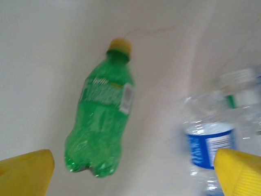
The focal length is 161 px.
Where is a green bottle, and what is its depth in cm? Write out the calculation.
Location: (102, 130)
Edge pixels: (78, 101), (130, 112)
Size in the image = √((130 - 78)² + (112 - 101)²) = 53 px
Physical size ≈ 5.6 cm
Depth = focal length × physical size / size in the image = 161 × 5.6 / 53 = 17.0 cm
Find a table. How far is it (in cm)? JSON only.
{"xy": [45, 61], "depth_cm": 21.5}
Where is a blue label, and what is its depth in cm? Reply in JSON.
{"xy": [210, 143], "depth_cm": 18.3}
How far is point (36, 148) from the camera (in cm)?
20.4
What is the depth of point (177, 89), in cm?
23.9
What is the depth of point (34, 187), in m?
0.078
